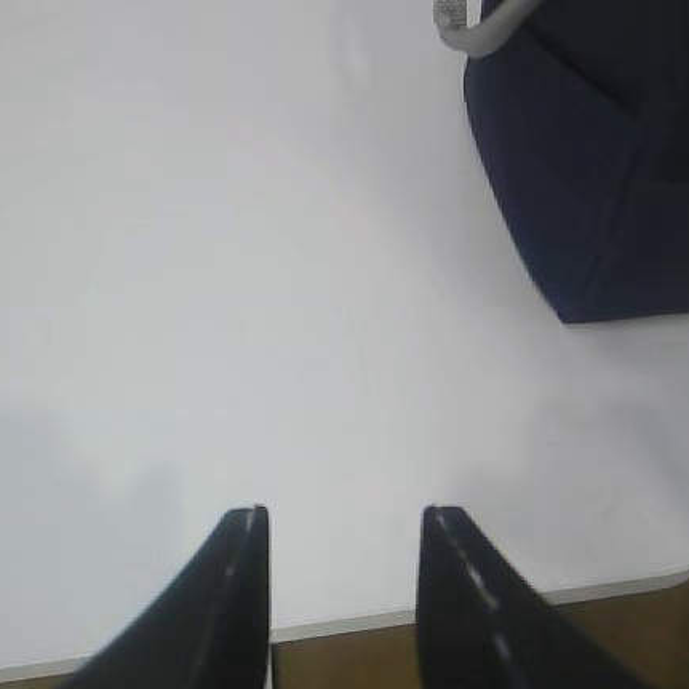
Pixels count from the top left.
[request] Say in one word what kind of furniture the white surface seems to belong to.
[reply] Table
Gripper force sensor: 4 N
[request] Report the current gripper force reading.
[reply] 4 N
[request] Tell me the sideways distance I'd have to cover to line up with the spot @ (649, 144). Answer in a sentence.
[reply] Centering the tool tip on the spot @ (649, 144) calls for a sideways translation of 127 millimetres right.
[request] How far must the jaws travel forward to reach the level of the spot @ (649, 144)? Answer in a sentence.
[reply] The spot @ (649, 144) lies ahead of the gripper tips, along the gripper axis, by 233 millimetres.
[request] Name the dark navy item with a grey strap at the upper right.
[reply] Probably a fabric bag
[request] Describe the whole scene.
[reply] A mostly empty, glossy white surface fills the view, with a brown area beyond its edge at the bottom. A dark navy fabric item, probably a bag, with a grey strap is partly visible at the upper right. Two dark gripper fingers reach in from the bottom.
